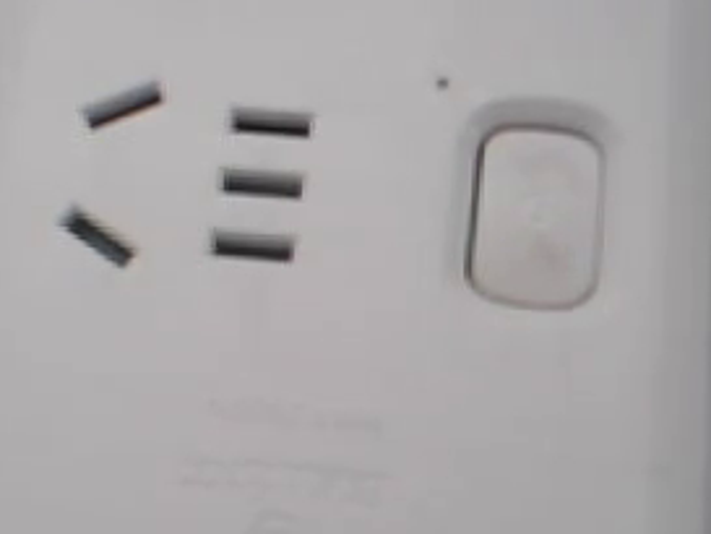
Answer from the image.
- In the horizontal range covered by the power strip and the switch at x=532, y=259, is the power strip at the left or right end?
a. right
b. left
- b
- To crop the switch out of this picture while leaving the power strip in, which edge, right or left, should the crop come from?
a. right
b. left
- a
- If the items were listed from top to bottom as they appear in the image, would the power strip come after the switch?
a. yes
b. no
- a
- With y growing downward, would a filter keeping objects whose y is smaller than the y of the power strip keep the switch?
a. yes
b. no
- a
